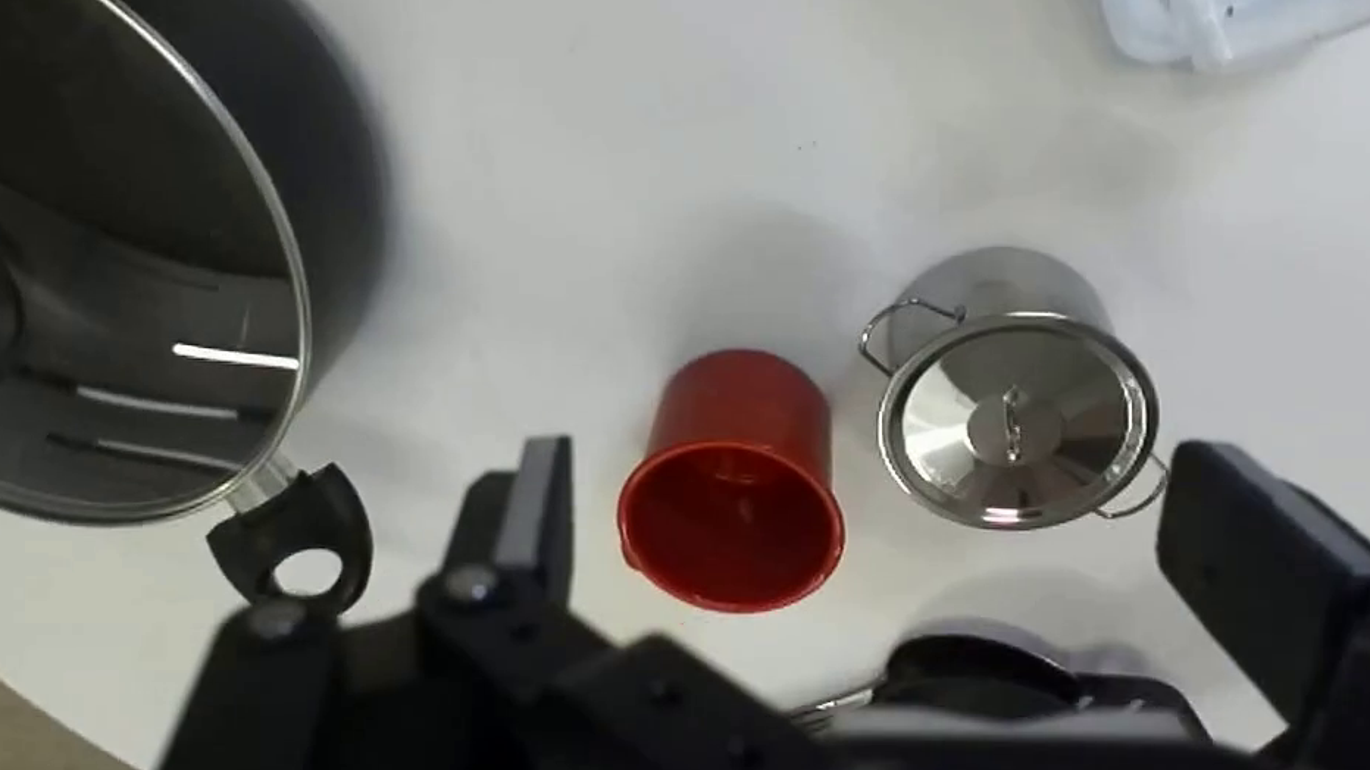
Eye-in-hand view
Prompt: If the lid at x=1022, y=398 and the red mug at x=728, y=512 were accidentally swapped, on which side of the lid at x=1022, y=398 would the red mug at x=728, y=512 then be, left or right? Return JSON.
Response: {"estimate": "right"}

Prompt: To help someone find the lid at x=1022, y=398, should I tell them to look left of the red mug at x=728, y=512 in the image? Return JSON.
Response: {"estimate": "no"}

